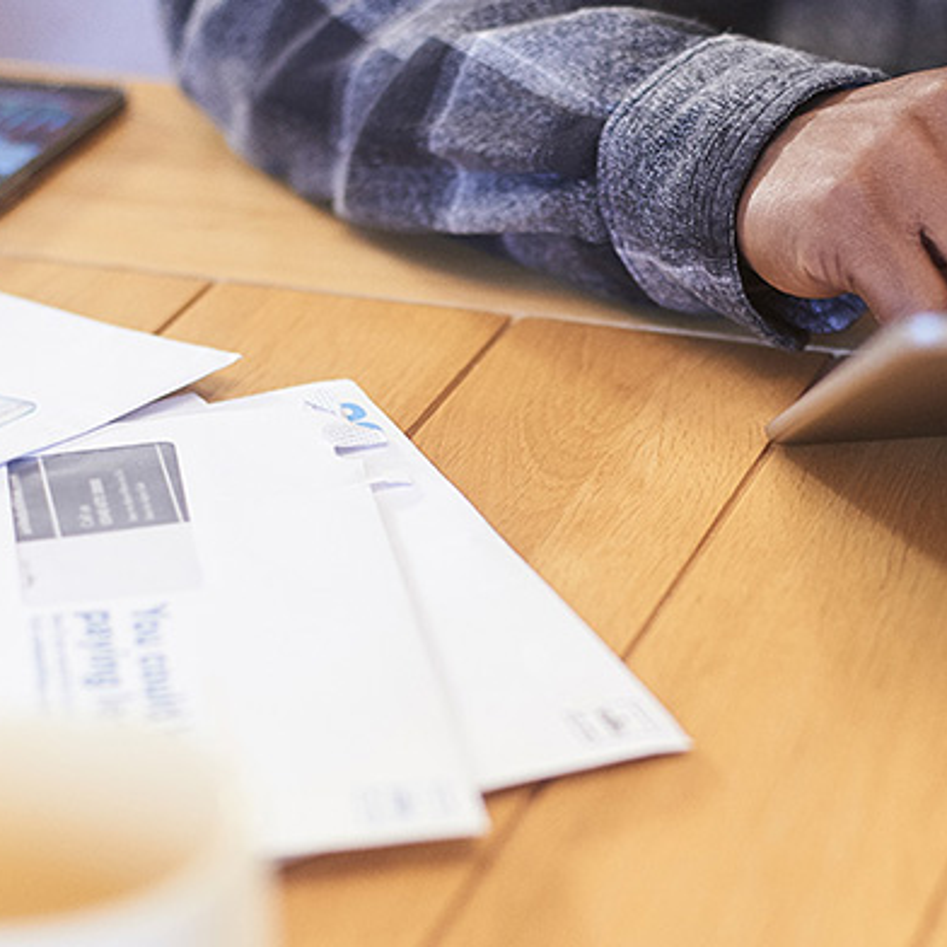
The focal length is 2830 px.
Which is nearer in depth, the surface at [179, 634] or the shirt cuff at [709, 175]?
the surface at [179, 634]
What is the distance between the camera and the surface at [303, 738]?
~26.1 inches
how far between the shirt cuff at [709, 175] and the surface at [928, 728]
~8.9 inches
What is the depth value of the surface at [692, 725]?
~27.0 inches
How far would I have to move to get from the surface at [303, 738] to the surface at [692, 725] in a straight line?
~3.7 inches
